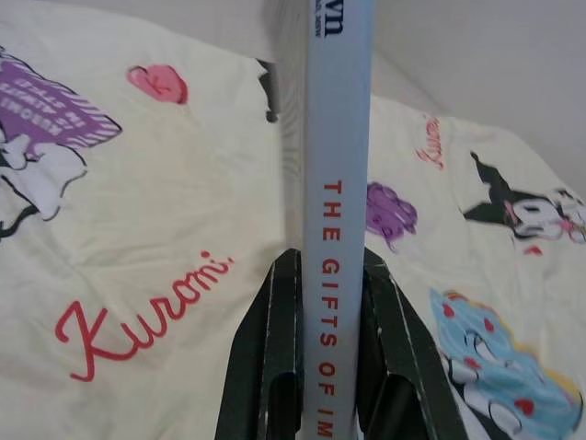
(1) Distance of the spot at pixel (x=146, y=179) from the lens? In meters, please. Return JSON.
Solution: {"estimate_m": 0.325}
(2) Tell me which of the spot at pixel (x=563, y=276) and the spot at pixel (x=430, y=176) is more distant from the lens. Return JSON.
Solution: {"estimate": "spot at pixel (x=430, y=176)"}
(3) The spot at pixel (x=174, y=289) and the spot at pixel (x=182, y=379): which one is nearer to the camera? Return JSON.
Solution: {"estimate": "spot at pixel (x=182, y=379)"}
